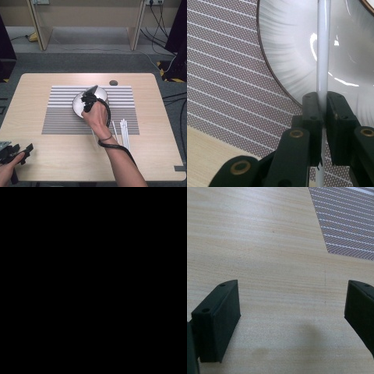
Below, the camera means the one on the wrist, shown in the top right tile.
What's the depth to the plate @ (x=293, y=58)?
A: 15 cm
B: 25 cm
A
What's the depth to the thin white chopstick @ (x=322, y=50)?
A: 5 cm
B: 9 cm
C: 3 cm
B
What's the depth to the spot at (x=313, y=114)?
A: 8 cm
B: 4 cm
A
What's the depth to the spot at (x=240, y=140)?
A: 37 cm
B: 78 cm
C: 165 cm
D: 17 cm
D
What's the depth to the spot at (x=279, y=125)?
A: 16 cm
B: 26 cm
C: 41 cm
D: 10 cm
A
